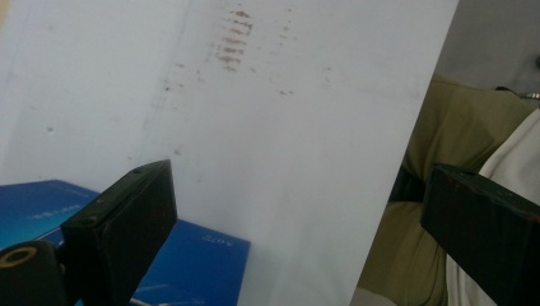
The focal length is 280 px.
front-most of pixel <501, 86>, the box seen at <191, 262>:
The box seen at <191, 262>
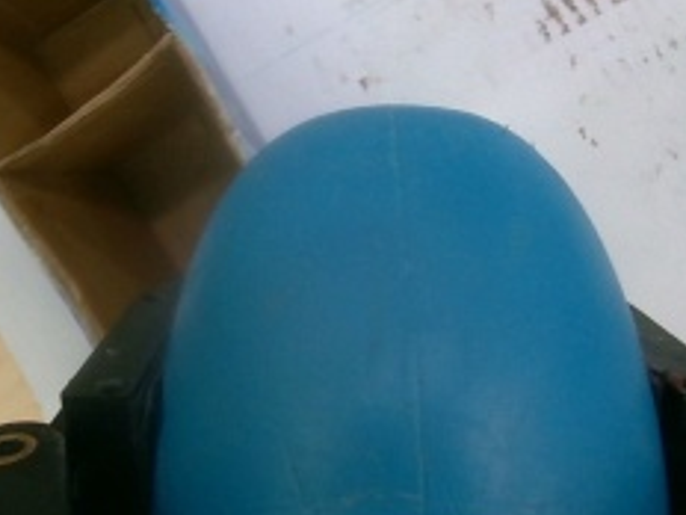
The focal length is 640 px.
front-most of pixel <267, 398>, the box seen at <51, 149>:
Pixel <267, 398>
